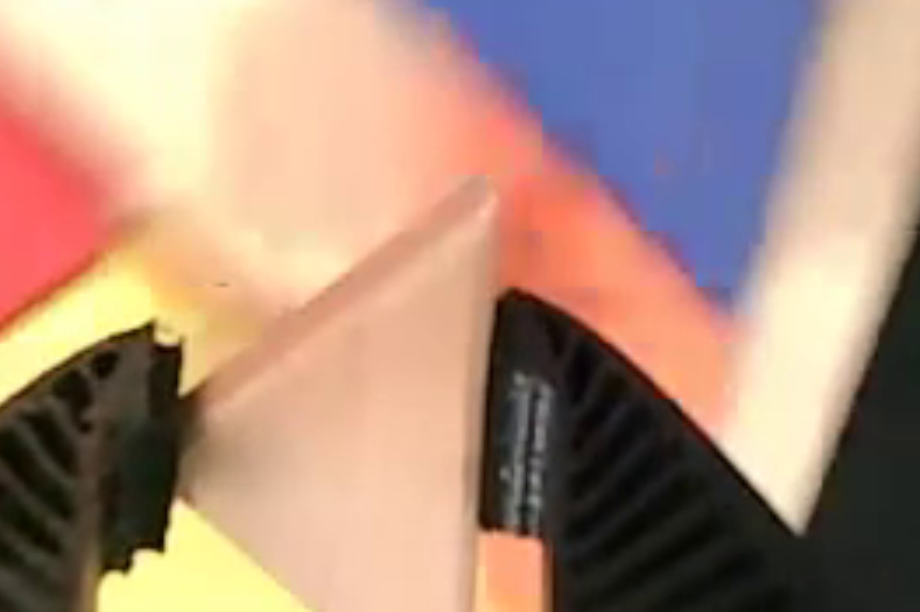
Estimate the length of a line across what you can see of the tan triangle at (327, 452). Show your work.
Real size ≈ 2.2 cm
Edges: (202, 444), (478, 462)
Size in pixels = √((478 − 202)² + (462 − 444)²) = 277 px
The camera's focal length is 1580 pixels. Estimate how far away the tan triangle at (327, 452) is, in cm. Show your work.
Depth = focal length × real size ÷ size in pixels = 1580 × 2.2 ÷ 277 = 12.5 cm
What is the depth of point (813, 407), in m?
0.146
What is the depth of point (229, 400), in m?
0.123
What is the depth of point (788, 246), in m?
0.136
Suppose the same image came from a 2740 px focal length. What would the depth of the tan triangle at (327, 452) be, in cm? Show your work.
Depth = focal length × real size ÷ size in pixels = 2740 × 2.2 ÷ 277 = 21.8 cm
